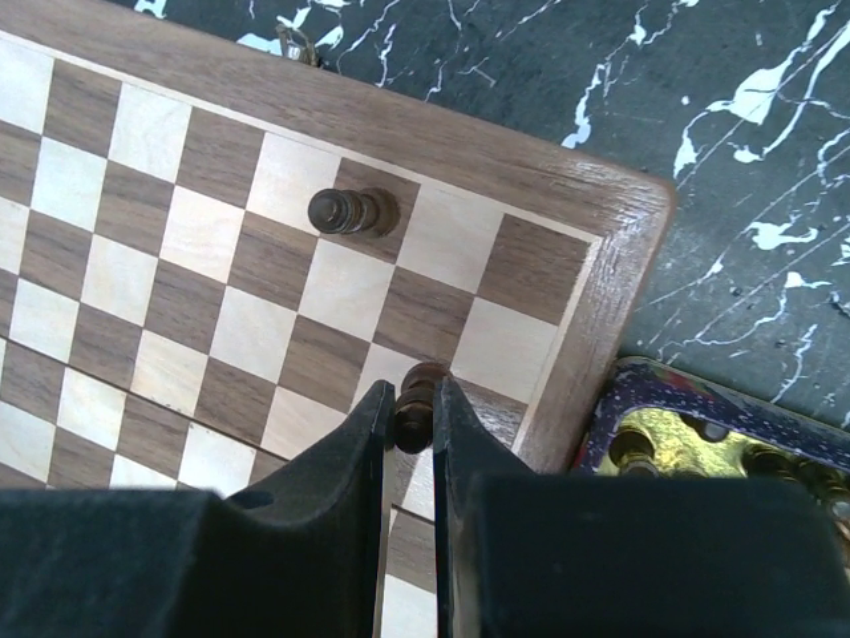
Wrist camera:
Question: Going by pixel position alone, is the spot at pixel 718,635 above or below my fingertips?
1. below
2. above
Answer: 1

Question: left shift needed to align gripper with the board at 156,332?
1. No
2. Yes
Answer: 2

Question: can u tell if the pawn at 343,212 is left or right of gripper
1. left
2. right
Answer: 1

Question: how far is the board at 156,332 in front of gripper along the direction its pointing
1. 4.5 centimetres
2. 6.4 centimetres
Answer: 2

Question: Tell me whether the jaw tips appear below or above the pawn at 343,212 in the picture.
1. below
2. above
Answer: 1

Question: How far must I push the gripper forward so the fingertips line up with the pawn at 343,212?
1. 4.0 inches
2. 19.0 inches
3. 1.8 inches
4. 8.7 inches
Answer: 3

